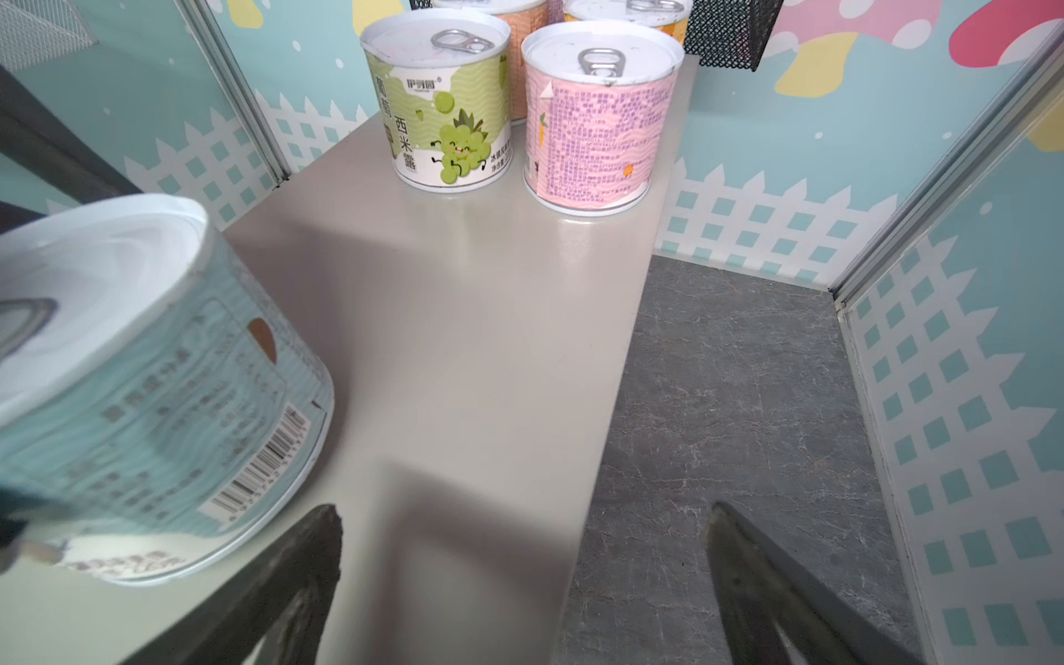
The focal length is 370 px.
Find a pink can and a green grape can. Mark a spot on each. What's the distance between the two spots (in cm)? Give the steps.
Pink can: at (599, 127), depth ≈ 16.6 cm
Green grape can: at (443, 114), depth ≈ 18.2 cm
Gap in the image plane ≈ 7.4 cm
Depth gap = 18.2 − 16.6 = 1.6 cm
Straight-line distance = √(gap in the image plane² + depth gap²) = √(7.4² + 1.6²) = 7.6 cm
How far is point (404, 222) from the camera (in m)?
0.198
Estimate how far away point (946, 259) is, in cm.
49.1
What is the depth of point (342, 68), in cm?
67.5
